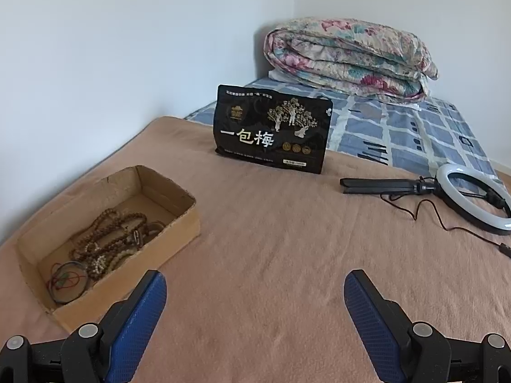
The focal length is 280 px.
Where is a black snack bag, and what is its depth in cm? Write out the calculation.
Pixel: (273, 128)
Edges: (213, 118), (327, 137)
Size in the image = √((327 - 213)² + (137 - 118)²) = 116 px
Physical size ≈ 23.6 cm
Depth = focal length × physical size / size in the image = 280 × 23.6 / 116 = 57.0 cm
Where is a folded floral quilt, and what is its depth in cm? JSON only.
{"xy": [352, 54], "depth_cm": 99.2}
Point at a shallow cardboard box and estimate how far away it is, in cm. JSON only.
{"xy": [179, 230], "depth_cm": 36.7}
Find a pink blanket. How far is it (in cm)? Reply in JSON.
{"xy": [283, 261], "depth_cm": 38.7}
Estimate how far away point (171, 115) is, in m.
0.786
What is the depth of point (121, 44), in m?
0.529
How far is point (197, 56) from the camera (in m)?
0.802
